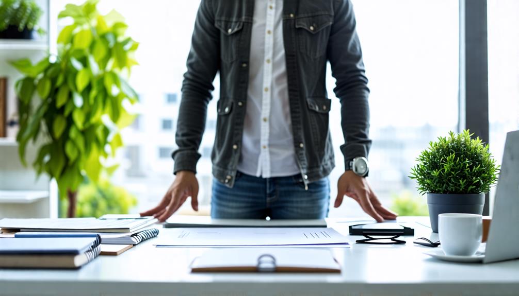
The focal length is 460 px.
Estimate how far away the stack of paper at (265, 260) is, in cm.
73.0
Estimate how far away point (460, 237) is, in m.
0.820
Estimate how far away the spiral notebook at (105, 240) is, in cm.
95.8
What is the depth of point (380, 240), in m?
0.994
